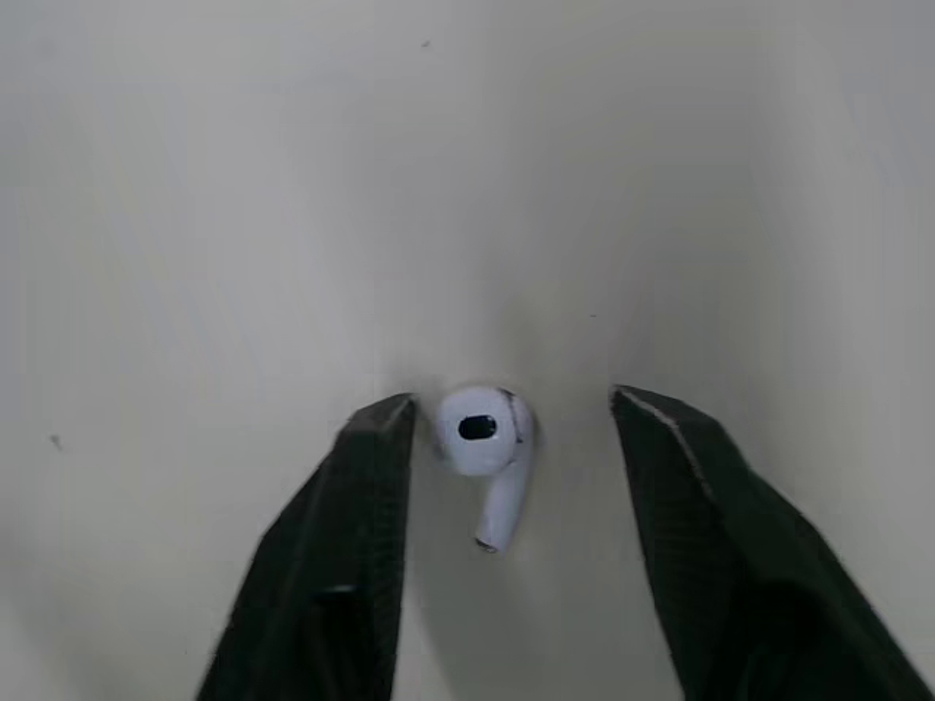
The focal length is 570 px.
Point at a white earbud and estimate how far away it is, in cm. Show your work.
Pixel: (485, 422)
Edge pixels: (472, 387), (518, 518)
Size in pixels = sqrt((518 - 472)^2 + (518 - 387)^2) = 139 px
Real size: about 2.6 cm
Depth = focal length * real size / size in pixels = 570 * 2.6 / 139 = 10.7 cm
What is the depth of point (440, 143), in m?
0.093
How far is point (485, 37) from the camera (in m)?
0.089
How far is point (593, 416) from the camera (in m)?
0.101
